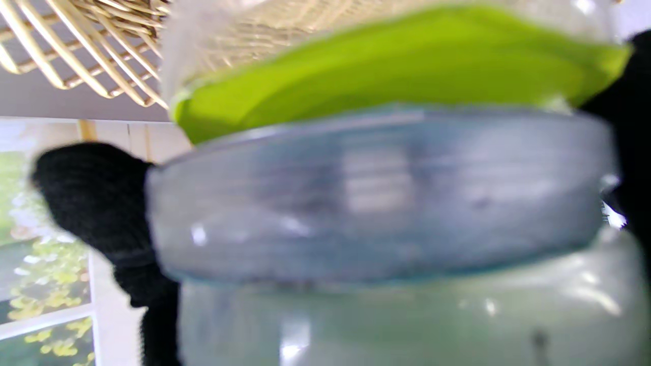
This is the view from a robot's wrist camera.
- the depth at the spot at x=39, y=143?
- Approximately 12.4 inches.
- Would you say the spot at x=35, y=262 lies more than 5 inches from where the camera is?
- Yes.
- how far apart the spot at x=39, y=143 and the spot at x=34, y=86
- Approximately 4.4 inches.
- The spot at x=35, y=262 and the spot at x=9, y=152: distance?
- Approximately 5.0 inches.
